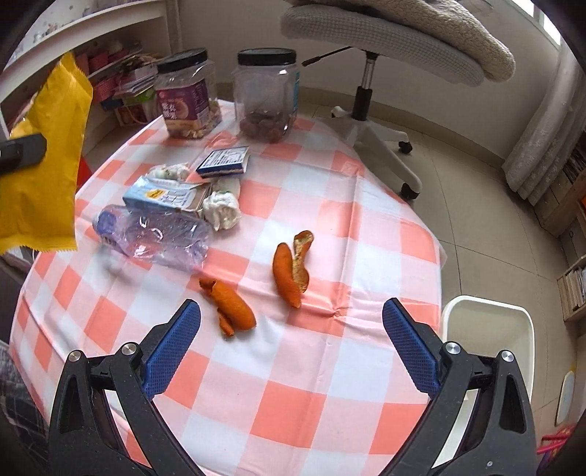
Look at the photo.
Operator: Camera distance of the spot at (264, 270) (mm)?
Robot: The spot at (264, 270) sits about 230 millimeters away.
Operator: Find the distance between the spot at (440, 313) and the camera. (in mm)
Robot: I'd estimate 209 millimeters.
Operator: Check the photo: how much farther is the spot at (123, 301) than the spot at (393, 326) (mm)?
Robot: Depth difference is 99 millimeters.
